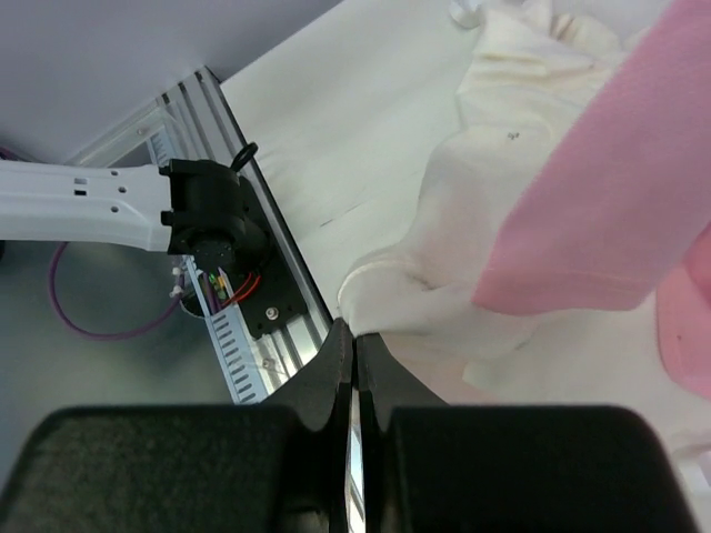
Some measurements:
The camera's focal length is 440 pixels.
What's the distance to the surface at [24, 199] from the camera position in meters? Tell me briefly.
Around 0.320 m.

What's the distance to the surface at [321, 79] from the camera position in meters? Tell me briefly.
Around 0.561 m.

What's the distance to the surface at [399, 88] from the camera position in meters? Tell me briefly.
Around 0.522 m.

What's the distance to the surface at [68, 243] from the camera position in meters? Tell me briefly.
Around 0.612 m.

